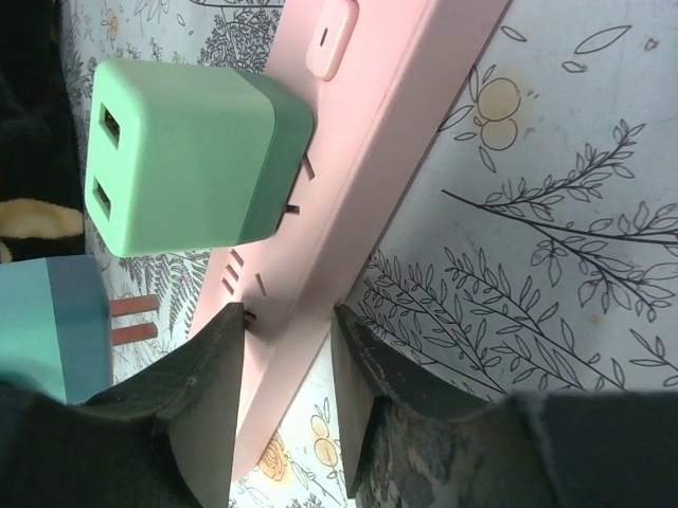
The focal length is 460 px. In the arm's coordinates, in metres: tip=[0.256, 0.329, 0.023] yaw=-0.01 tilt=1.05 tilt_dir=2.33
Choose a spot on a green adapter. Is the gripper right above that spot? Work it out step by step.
Green adapter: at (201, 131)
Going straight down, the gripper lands at: (289, 315)
Error right in the picture ≈ 0.025 m (as if seen from straight overhead; perspective puts the point's pixel left of the landing spot)
Error up in the picture ≈ 0.055 m
Picture right, in the arm's axes = (cos(yaw), sin(yaw)) = (cos(-0.01), sin(-0.01)) = (1.000, -0.010)
Picture up, in the arm's axes = (-sin(yaw), cos(yaw)) = (0.010, 1.000)
Move = error right * picture right + error up * picture up = 0.025 * (1.000, -0.010) + 0.055 * (0.010, 1.000) = (0.026, 0.055) m
Target = tip + move = (0.256, 0.329) + (0.026, 0.055) = (0.282, 0.384) m
Length of the move = sqrt(0.026^2 + 0.055^2) = 0.061 m
Lined up (within 0.02 m)? 0.061 >= 0.02, so no
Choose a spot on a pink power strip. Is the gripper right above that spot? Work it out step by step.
Pink power strip: at (372, 57)
Going straight down, the gripper lands at: (289, 315)
Error right in the picture ≈ 0.042 m
Error up in the picture ≈ 0.070 m
Picture right, in the arm's axes = (cos(yaw), sin(yaw)) = (cos(-0.01), sin(-0.01)) = (1.000, -0.010)
Picture up, in the arm's axes = (-sin(yaw), cos(yaw)) = (0.010, 1.000)
Move = error right * picture right + error up * picture up = 0.042 * (1.000, -0.010) + 0.070 * (0.010, 1.000) = (0.043, 0.070) m
Target = tip + move = (0.256, 0.329) + (0.043, 0.070) = (0.299, 0.399) m
Length of the move = sqrt(0.043^2 + 0.070^2) = 0.082 m
Lined up (within 0.02 m)? 0.082 >= 0.02, so no
